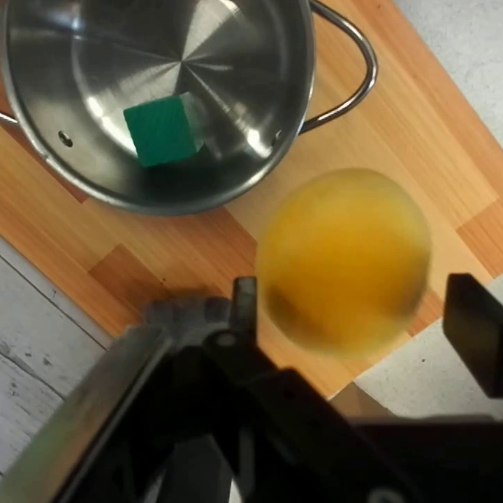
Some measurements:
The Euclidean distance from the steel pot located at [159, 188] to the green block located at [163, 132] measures 1 inch.
